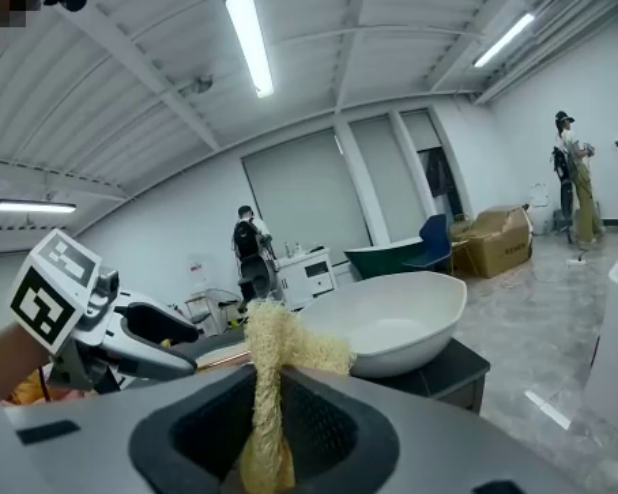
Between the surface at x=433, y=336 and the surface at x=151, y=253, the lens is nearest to the surface at x=433, y=336.
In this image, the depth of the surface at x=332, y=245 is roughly 3.33 m.
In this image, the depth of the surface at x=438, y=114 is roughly 3.26 m.
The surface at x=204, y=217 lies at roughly 3.07 m from the camera.
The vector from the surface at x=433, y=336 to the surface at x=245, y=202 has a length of 3.26 m.
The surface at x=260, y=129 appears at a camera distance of 2.88 m.
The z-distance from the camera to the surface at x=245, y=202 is 3.16 m.
